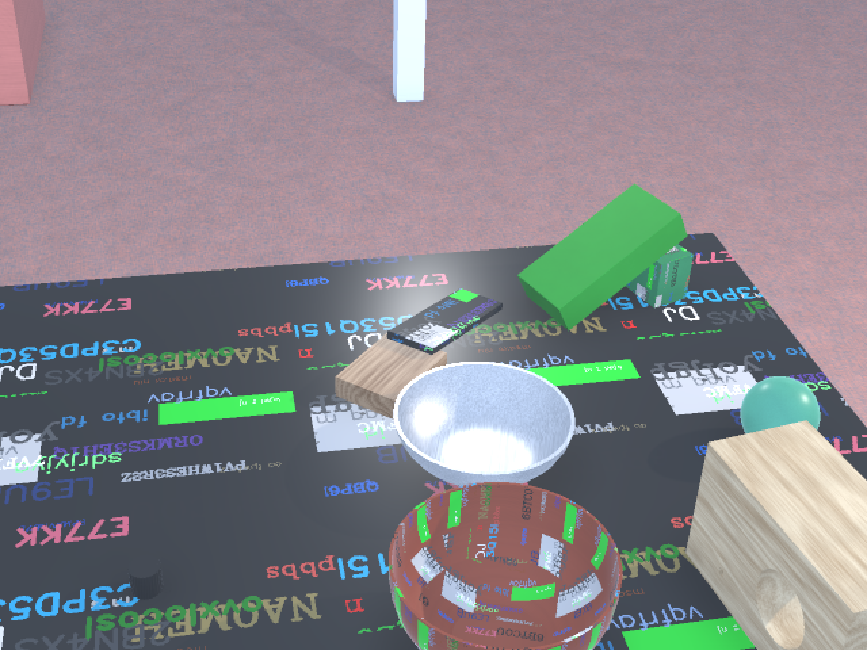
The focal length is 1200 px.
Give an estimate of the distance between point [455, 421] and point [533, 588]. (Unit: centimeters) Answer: 18
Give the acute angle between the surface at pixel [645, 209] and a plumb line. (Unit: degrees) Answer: 63
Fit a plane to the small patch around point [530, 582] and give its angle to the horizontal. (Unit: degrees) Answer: 43
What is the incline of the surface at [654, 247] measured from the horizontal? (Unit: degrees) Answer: 90
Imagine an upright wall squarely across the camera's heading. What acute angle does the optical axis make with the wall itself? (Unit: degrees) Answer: 56
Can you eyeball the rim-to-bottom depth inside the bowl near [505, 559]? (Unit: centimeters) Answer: 7
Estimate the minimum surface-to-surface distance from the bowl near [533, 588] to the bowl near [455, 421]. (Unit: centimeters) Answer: 4
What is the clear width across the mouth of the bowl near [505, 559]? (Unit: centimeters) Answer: 13
